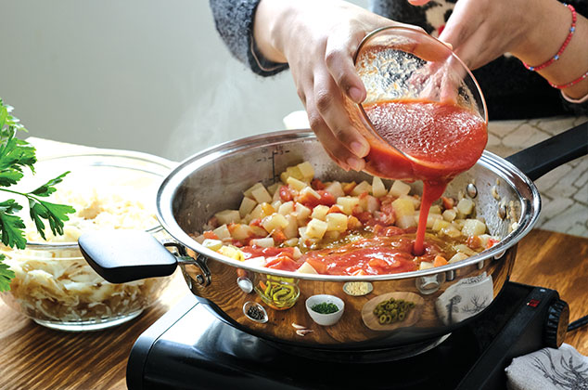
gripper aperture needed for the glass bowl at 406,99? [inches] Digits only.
4.3
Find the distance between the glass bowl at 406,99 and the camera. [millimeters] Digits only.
743
